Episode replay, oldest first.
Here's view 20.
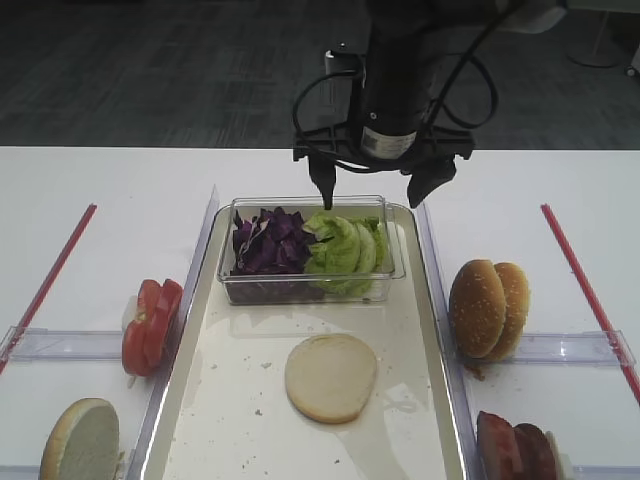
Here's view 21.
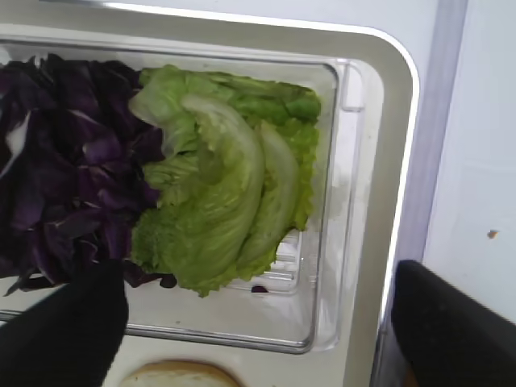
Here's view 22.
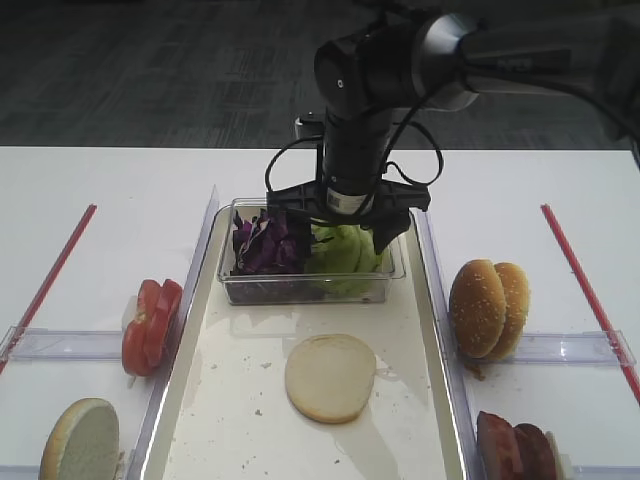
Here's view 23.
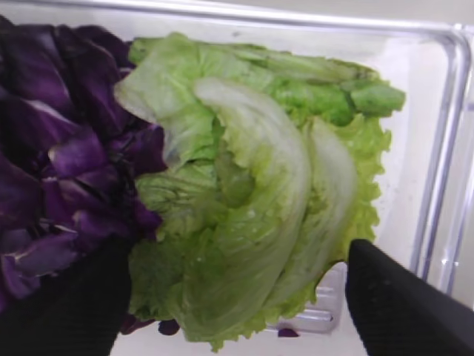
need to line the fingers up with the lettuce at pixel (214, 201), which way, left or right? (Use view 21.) Left
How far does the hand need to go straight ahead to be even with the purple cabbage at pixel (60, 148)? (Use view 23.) 0.025 meters
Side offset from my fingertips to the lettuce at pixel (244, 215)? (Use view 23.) Right: 0.002 meters
